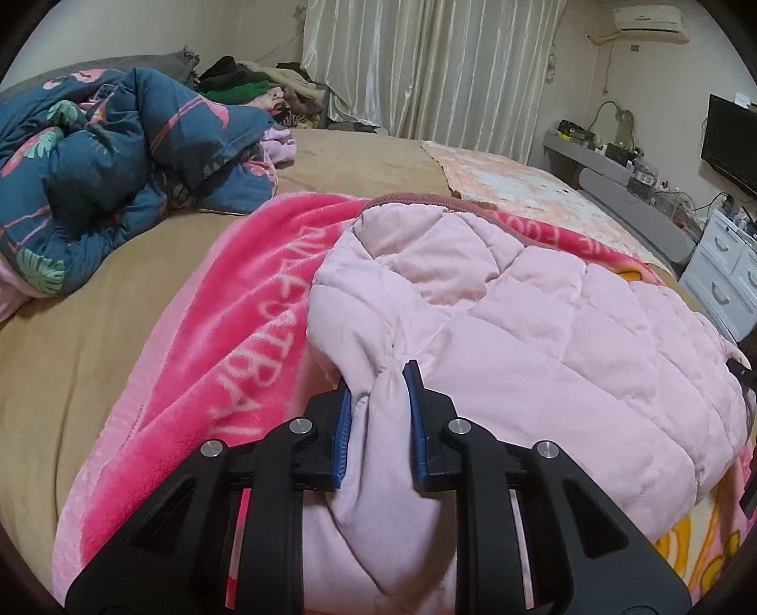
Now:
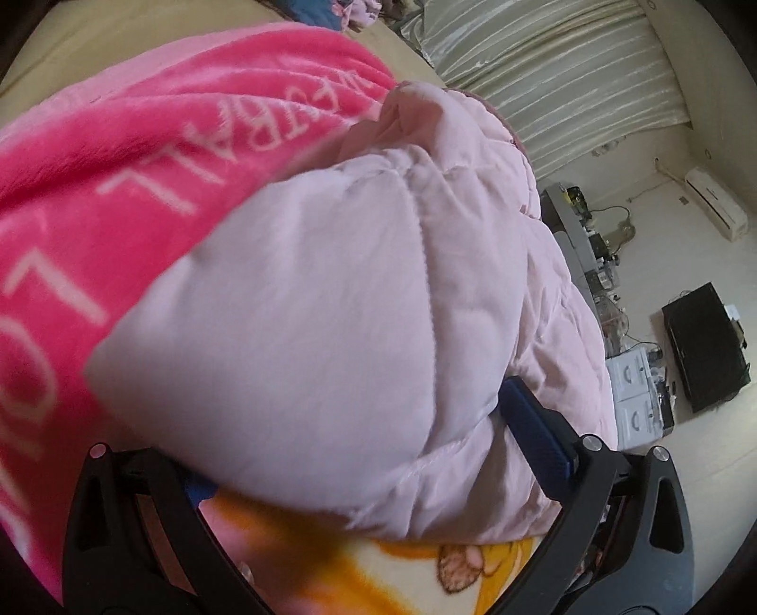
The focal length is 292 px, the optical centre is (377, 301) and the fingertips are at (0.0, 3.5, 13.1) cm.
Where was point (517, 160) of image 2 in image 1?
[459, 231]
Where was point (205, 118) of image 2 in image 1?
[217, 397]
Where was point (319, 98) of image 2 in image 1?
[287, 294]
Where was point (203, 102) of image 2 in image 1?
[208, 386]
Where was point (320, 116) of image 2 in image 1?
[295, 316]
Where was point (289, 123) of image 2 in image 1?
[277, 346]
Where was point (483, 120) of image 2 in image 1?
[403, 226]
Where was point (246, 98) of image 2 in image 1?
[233, 356]
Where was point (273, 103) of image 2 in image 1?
[254, 341]
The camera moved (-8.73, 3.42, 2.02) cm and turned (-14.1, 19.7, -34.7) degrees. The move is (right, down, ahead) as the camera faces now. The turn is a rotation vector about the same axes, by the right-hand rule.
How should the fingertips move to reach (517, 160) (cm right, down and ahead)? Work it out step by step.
In image 1: (459, 231)
Lens distortion: too large to triangulate
Estimated depth ≈ 19.6 cm
Right of the camera ≈ 11.3 cm
Down from the camera ≈ -11.4 cm
From the fingertips = (right, down, depth) - fingertips = (11.3, -11.4, 19.6) - (0.0, 3.5, 13.1) = (11.3, -14.9, 6.5) cm
Between the fingers? no
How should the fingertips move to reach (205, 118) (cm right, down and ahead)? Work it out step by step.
In image 1: (217, 397)
Lens distortion: large, but it has little effect on this depth
Without the rotation = (217, 397) rotated by (14.1, -19.7, 34.7) degrees = (41, 167)
Shift in x = 41 - 205 = -164 px
Pixels from centre = 41 - 377 = -336 px
Depth = (focal length * move right - pixels from centre * move ahead) / shift = (292 * (-8.73) - (-336) * 2.02) / (-164) = (-2549.16 - (-678.72)) / (-164) = -1870.44 / (-164) = 11.4 cm
Right of the camera ≈ -9.3 cm
Down from the camera ≈ -9.9 cm
From the fingertips = (right, down, depth) - fingertips = (-9.3, -9.9, 11.4) - (0.0, 3.5, 13.1) = (-9.3, -13.4, -1.7) cm
Between the fingers? no
